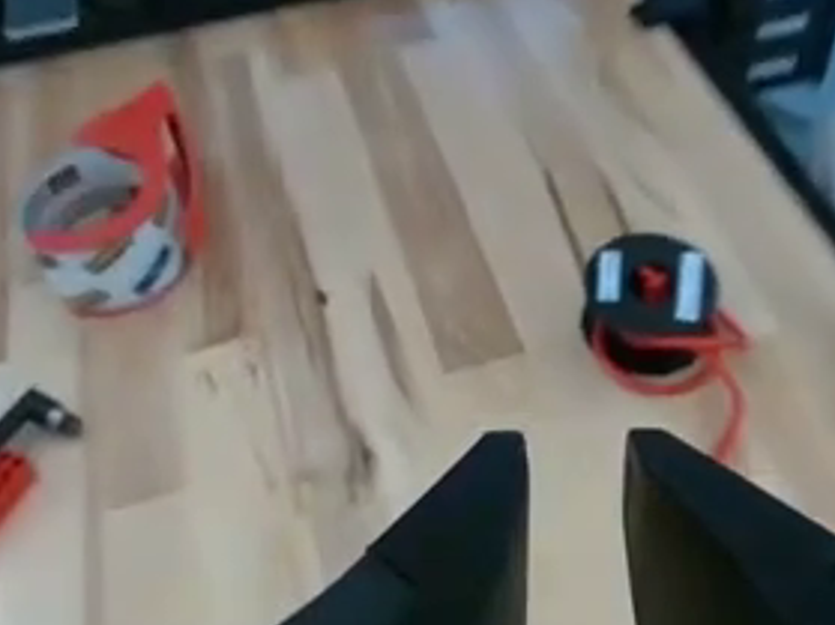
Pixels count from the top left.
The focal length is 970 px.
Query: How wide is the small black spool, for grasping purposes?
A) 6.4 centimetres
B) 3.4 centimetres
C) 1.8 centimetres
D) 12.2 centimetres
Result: A)
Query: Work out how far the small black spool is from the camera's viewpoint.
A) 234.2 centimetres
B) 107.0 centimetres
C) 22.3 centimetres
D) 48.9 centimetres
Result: D)
